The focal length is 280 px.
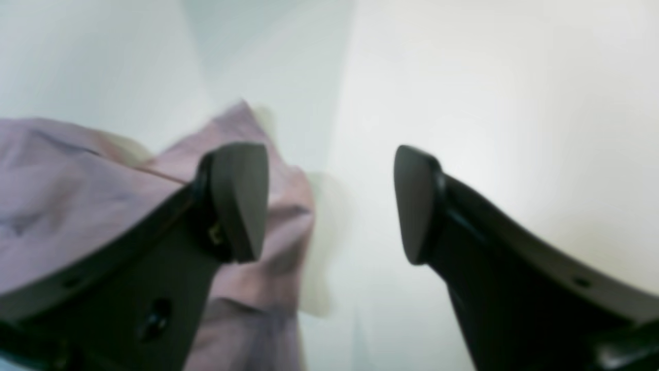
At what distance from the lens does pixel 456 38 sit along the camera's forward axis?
261 millimetres

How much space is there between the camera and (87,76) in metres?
0.257

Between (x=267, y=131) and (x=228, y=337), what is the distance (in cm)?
16.2

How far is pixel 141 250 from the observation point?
62 millimetres

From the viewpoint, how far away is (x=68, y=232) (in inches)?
8.82

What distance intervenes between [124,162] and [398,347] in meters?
0.263

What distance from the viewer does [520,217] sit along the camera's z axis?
0.223m

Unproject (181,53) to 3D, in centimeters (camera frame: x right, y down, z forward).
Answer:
(-13.9, -12.3, 26.1)

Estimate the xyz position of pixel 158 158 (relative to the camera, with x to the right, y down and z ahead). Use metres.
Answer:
(-0.145, -0.023, 0.237)

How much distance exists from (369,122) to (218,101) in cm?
13.4

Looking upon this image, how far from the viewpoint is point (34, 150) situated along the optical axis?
240mm

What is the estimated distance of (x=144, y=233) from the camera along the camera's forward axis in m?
0.068

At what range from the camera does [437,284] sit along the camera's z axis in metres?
0.212

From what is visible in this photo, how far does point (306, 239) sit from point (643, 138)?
301 mm

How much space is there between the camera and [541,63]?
255mm

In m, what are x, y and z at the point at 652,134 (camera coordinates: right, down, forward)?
(0.279, -0.045, 0.239)

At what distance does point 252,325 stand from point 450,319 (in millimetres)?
145

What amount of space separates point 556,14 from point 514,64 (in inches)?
2.89
